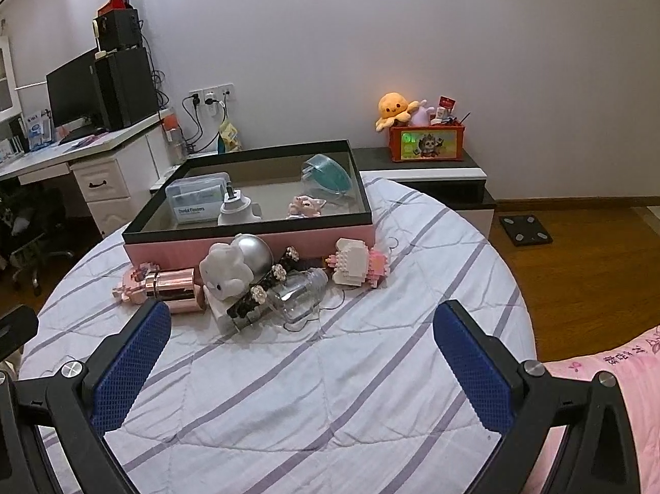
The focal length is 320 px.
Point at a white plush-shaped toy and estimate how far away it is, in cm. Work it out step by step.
Pixel: (227, 270)
Endpoints: (211, 247), (238, 298)
Apparent size = sqrt((238 - 211)**2 + (298 - 247)**2) = 58 px
Real size ~ 4.8 cm
Distance from the camera = focal length * real size / apparent size = 320 * 4.8 / 58 = 26.5 cm
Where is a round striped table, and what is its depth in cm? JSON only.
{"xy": [306, 374], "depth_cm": 21.6}
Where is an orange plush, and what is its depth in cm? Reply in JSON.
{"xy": [392, 106], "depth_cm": 123.2}
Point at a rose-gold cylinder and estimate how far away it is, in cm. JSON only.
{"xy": [176, 283], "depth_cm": 27.6}
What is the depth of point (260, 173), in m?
0.523
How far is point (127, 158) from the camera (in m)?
1.194
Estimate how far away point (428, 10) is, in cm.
112.4
